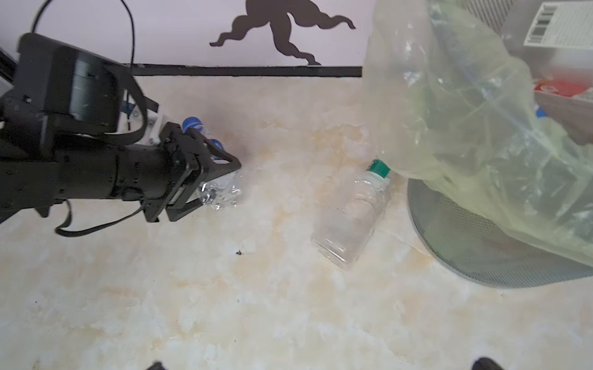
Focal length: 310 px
### depth of the green-capped bottle at (351,216)
Roughly is fine.
0.41 metres

### From the camera, how far is the point at (451,84)? Roughly is fine.
0.14 metres

### distance from camera to the point at (492,190)? Roughly is fine.
0.13 metres

### From where the camera is, is the point at (247,316) the more distant one compared to the point at (468,37)? Yes or no?
yes

### Compare the depth of the point at (163,20) and the point at (117,152); which is closer to the camera?
the point at (117,152)

